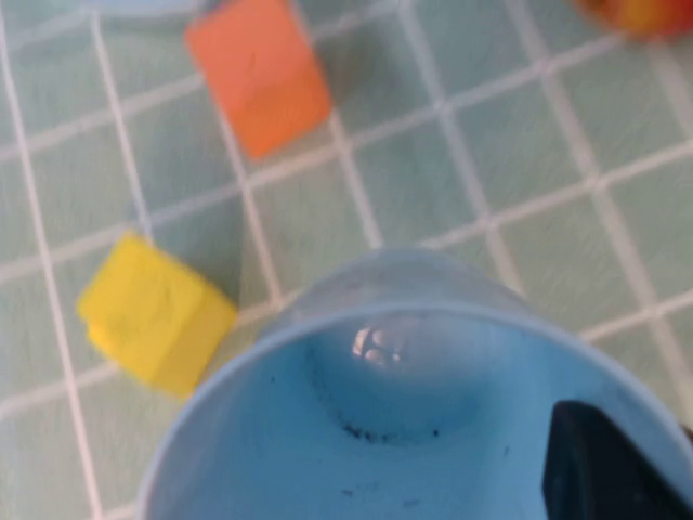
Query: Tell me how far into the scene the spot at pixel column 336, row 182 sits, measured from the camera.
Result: The camera is 25.8 centimetres from the spot at pixel column 336, row 182.
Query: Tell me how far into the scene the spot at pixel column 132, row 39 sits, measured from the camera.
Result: The camera is 28.1 centimetres from the spot at pixel column 132, row 39.
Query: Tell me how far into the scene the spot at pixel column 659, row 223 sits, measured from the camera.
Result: The camera is 24.1 centimetres from the spot at pixel column 659, row 223.
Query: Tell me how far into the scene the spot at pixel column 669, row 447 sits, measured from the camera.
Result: The camera is 9.3 centimetres from the spot at pixel column 669, row 447.
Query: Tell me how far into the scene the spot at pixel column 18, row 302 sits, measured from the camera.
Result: The camera is 26.0 centimetres from the spot at pixel column 18, row 302.
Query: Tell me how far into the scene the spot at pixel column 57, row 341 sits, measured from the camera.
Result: The camera is 25.5 centimetres from the spot at pixel column 57, row 341.
